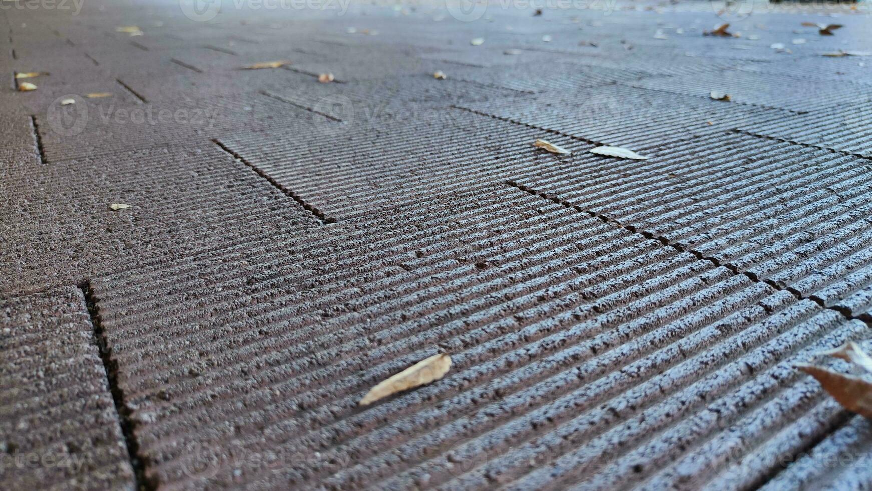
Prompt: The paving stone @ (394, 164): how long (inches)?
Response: around 14.6 inches

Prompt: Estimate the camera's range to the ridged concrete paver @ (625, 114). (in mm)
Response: around 1087 millimetres

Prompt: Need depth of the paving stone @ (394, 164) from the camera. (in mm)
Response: around 898 millimetres

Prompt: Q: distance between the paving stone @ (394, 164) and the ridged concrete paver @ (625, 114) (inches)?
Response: around 13.6 inches

